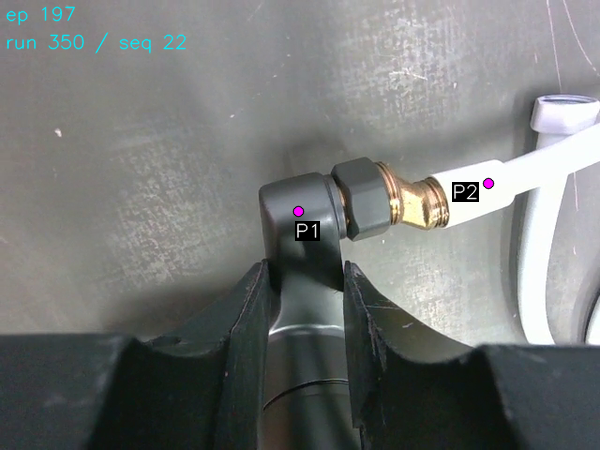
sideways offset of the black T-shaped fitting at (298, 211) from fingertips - 0.3cm left
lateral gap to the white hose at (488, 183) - 6.8cm right
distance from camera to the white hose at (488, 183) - 13.8cm
